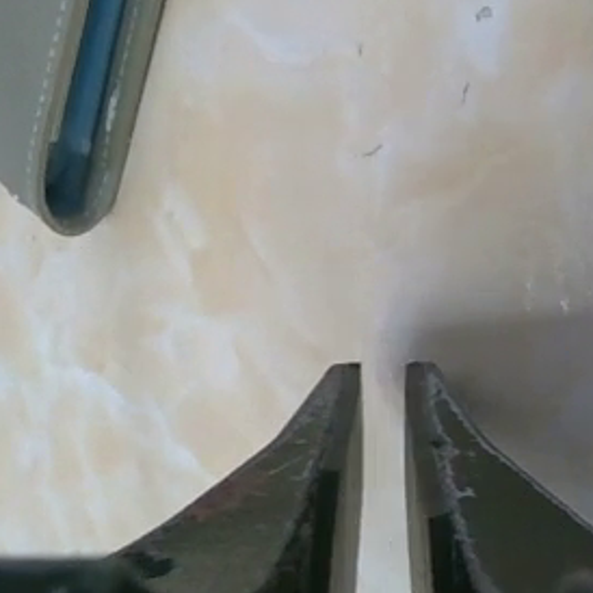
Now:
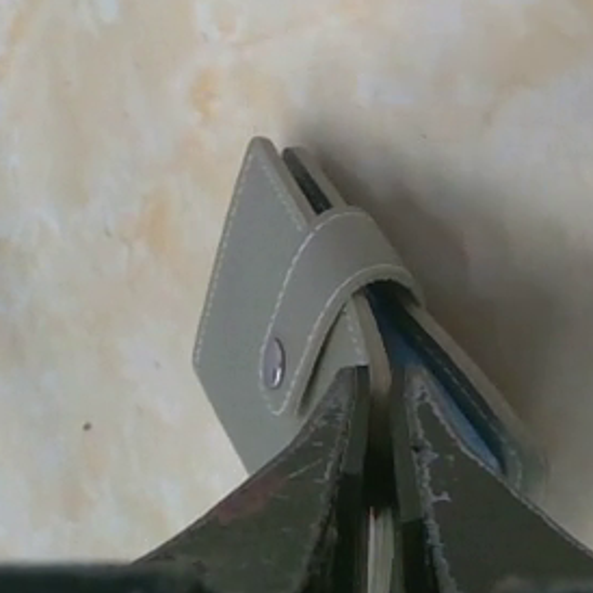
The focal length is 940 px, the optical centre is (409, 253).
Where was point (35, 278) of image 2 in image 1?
out of view
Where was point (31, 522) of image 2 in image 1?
out of view
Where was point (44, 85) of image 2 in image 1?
out of view
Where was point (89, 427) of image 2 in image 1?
out of view
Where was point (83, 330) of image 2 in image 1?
out of view
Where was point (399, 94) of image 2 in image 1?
out of view
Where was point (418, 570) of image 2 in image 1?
on the gripper
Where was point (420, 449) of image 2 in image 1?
on the gripper
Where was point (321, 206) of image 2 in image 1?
out of view
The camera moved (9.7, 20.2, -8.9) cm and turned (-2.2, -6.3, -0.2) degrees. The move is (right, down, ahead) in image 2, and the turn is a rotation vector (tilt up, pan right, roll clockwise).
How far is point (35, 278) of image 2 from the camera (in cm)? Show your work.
In image 1: out of view, so can't triangulate
Depth by eye ≈ 34.2 cm
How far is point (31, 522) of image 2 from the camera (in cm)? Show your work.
In image 1: out of view, so can't triangulate
Depth by eye ≈ 38.2 cm
